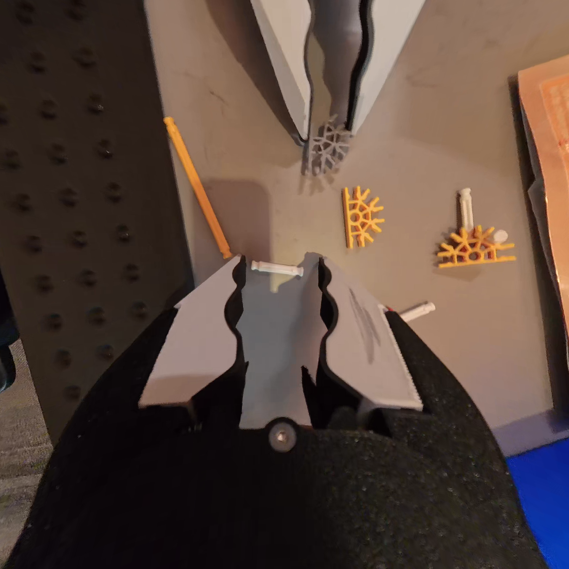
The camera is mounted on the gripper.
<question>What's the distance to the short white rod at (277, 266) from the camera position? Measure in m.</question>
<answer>0.152</answer>
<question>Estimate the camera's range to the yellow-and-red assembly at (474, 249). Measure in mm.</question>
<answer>147</answer>
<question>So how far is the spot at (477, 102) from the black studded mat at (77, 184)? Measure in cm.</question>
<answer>24.1</answer>
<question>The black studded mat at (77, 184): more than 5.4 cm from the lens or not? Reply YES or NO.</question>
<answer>YES</answer>
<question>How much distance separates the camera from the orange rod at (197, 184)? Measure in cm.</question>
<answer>14.4</answer>
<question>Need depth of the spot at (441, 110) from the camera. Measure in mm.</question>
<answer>150</answer>
